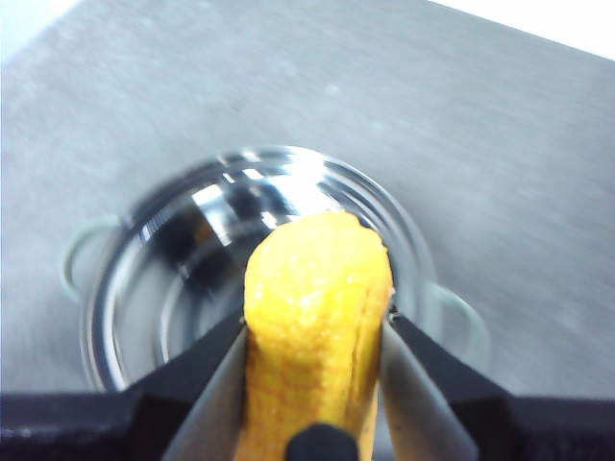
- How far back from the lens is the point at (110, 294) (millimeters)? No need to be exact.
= 310
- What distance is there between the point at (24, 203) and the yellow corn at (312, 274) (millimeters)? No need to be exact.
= 517
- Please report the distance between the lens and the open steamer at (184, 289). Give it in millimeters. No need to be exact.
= 373
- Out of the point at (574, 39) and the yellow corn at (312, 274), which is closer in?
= yellow corn at (312, 274)
